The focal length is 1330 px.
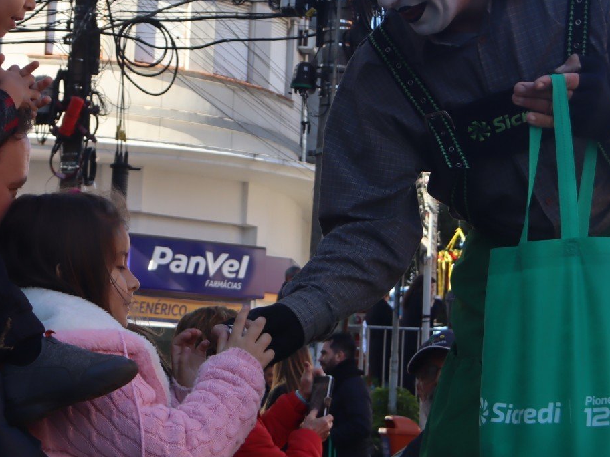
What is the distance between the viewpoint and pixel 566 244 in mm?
2209

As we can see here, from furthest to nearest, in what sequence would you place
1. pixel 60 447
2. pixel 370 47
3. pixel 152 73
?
1. pixel 152 73
2. pixel 370 47
3. pixel 60 447

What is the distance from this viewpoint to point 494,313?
7.45 feet

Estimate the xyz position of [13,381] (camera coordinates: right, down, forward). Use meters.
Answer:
(-0.48, 0.25, 2.18)

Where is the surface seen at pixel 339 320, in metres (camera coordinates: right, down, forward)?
(0.07, 0.19, 2.78)

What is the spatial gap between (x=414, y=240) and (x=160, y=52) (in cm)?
2246

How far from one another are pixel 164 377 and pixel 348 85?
76cm

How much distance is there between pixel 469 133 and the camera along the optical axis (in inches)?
103

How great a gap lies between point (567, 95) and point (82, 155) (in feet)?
54.7

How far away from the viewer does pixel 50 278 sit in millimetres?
2663

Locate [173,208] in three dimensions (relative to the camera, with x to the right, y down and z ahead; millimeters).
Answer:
(-2468, -382, 24970)

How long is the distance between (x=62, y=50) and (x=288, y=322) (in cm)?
2199

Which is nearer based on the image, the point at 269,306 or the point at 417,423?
the point at 269,306

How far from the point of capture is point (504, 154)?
2.56 m

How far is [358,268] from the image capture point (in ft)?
9.11

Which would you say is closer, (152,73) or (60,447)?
(60,447)

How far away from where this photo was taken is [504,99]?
8.41ft

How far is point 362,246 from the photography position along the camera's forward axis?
2.81m

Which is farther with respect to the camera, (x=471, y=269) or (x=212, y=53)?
(x=212, y=53)

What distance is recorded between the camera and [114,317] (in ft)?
9.07

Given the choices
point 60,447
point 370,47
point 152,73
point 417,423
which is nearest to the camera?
point 60,447

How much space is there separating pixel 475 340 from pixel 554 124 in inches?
18.3

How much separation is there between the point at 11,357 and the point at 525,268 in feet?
2.84
